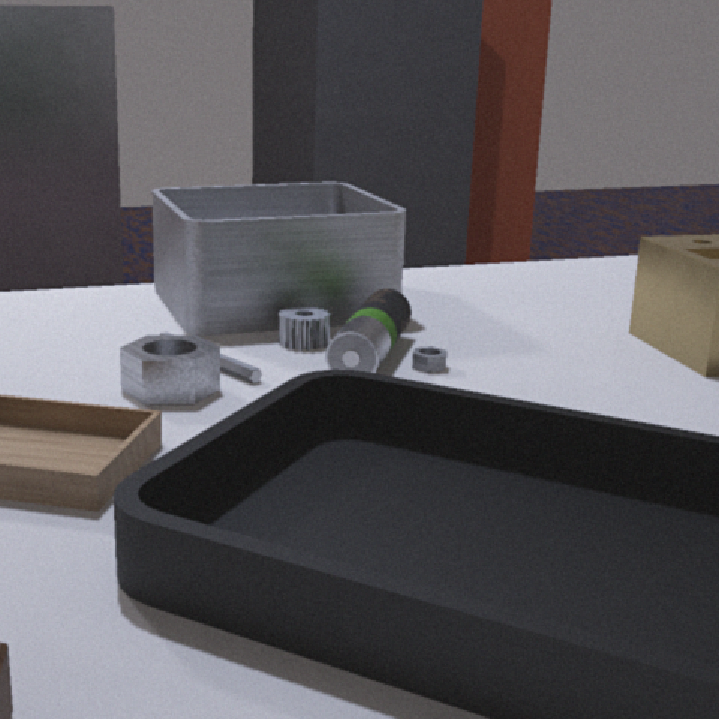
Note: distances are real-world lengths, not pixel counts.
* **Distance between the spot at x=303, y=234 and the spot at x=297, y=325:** 4.5 cm
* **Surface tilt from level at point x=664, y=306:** 90 deg
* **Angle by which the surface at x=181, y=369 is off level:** 89 deg
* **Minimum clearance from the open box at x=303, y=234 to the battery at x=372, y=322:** 1.2 cm
